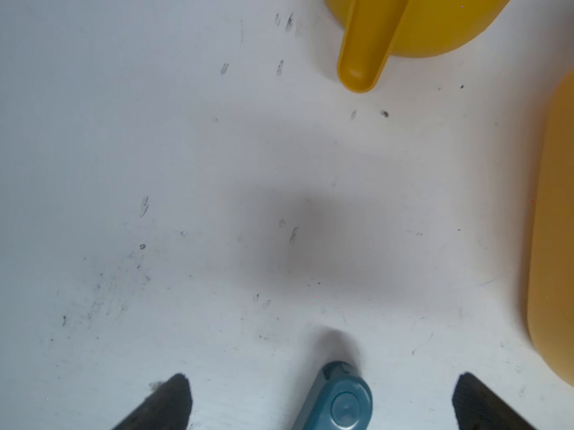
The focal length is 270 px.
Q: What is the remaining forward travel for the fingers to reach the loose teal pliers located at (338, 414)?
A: 2.4 cm
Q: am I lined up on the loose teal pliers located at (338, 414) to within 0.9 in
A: No
